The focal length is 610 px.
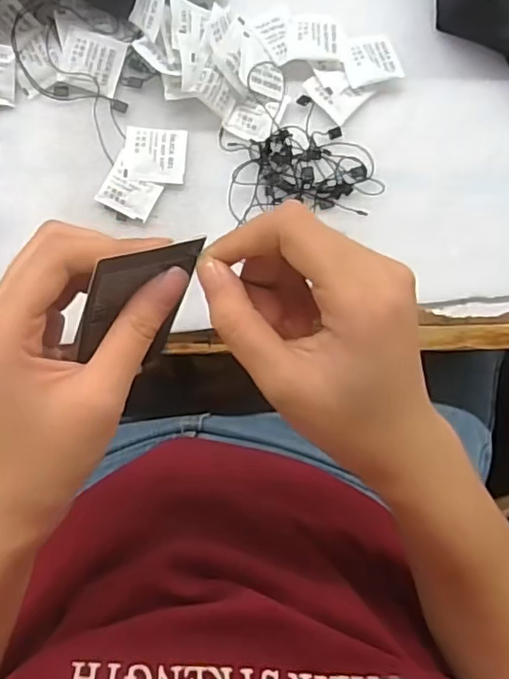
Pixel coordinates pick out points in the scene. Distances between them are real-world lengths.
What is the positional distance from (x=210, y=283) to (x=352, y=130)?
252mm

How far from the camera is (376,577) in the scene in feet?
1.174

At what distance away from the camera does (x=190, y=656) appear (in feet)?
0.993

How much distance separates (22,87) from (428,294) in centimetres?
32.4

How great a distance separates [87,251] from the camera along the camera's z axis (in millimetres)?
218

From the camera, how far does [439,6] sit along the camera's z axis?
42.9cm

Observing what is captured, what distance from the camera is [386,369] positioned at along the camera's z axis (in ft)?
0.742

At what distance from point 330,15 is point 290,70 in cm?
5.4

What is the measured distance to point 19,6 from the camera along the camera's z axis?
0.404m

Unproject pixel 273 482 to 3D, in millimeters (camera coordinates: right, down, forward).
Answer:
(10, 87, 393)

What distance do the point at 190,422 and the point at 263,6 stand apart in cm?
31.0

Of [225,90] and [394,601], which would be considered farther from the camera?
[225,90]

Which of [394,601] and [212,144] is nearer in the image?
[394,601]

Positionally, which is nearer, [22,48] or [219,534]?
[219,534]

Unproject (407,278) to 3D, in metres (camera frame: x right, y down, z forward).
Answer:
(0.055, -0.023, 0.228)

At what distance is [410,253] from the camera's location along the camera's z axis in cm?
44.0

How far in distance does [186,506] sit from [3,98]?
0.304 metres

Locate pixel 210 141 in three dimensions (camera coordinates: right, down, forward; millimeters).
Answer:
(-32, -142, 421)

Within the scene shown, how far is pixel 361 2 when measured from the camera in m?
0.434

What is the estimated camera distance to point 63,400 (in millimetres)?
227

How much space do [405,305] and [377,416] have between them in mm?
43
